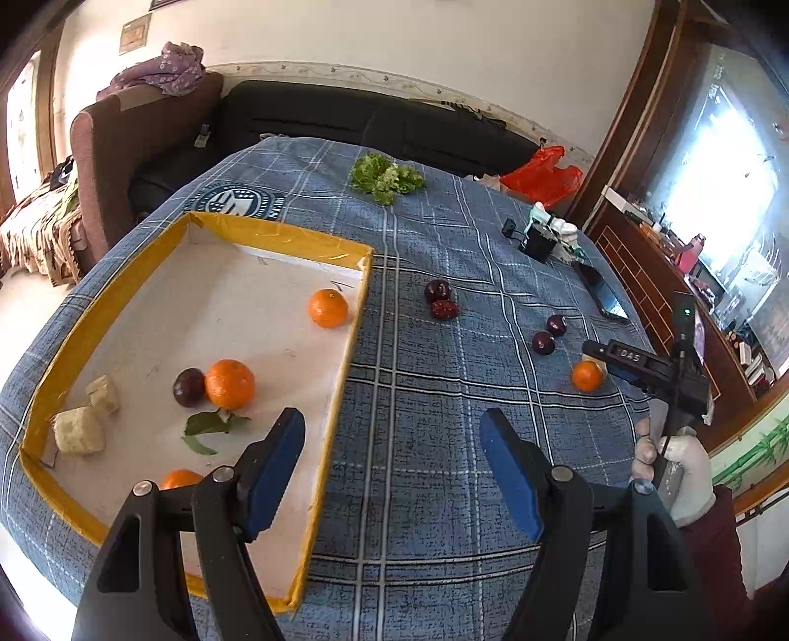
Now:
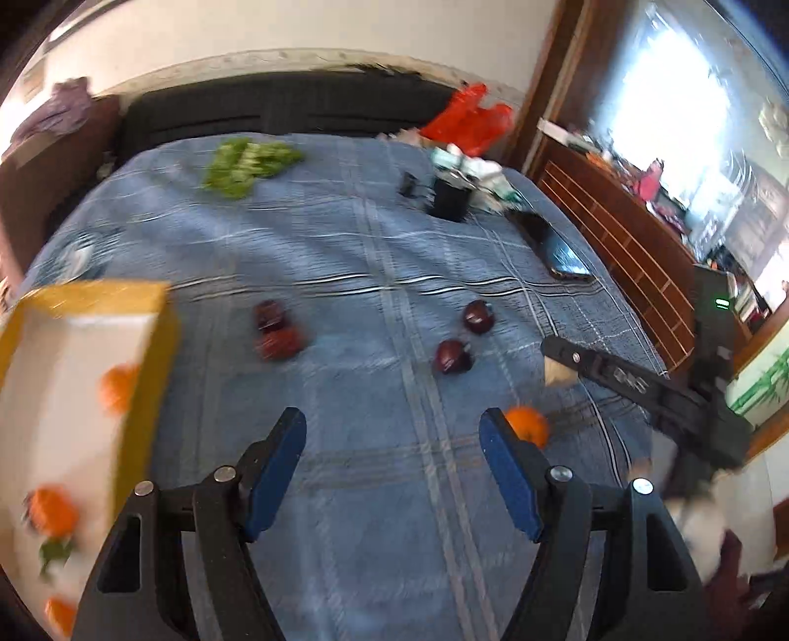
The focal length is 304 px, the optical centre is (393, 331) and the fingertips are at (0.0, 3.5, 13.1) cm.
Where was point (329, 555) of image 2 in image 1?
[477, 439]
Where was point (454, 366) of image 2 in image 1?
[544, 347]
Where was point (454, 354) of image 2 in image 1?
[544, 340]
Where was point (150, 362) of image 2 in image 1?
[366, 294]
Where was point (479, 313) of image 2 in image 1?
[557, 322]
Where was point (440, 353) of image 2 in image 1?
[535, 339]
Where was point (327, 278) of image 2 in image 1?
[465, 278]
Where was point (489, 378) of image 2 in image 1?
[561, 362]
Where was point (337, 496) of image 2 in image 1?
[481, 405]
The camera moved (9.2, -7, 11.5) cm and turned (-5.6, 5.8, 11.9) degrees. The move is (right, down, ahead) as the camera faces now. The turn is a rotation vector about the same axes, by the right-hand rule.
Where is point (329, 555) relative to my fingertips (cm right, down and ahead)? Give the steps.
In image 1: (477, 439)
Lens distortion: too large to triangulate
Depth ≈ 13.1 cm
Right of the camera ≈ -3.5 cm
Down from the camera ≈ 12.3 cm
Offset = (right, down, depth) - fingertips = (-3.5, 12.3, 13.1) - (0.0, 3.5, 13.1) = (-3.5, 8.8, 0.0) cm
If I closed now, would that point be between the fingertips? no
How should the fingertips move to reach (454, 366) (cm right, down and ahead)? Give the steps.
In image 1: (544, 347)
Lens distortion: small
Corrected for the turn = (544, 347) rotated by (5.6, -5.8, -11.9) degrees = (505, 290)
Disparity in y = 290 - 366 = -76 px
Pixels from centre = 290 - 331 = -41 px
Depth = (focal length × move down - pixels from centre × move ahead) / disparity = (304 × (-7) - (-41) × 11.5) / (-76) = (-2128 - (-471.5)) / (-76) = -1656.5 / (-76) = 21.8 cm
Right of the camera = (x - centre x) × depth / focal length = (454 - 393) × 21.8 / 304 = 4.4 cm
Down from the camera = (y - centre y) × depth / focal length = (366 - 331) × 21.8 / 304 = 2.5 cm
Offset = (right, down, depth) - fingertips = (4.4, 2.5, 21.8) - (0.0, 3.5, 13.1) = (4.4, -1.0, 8.7) cm
If I closed now, would that point be between the fingertips? no
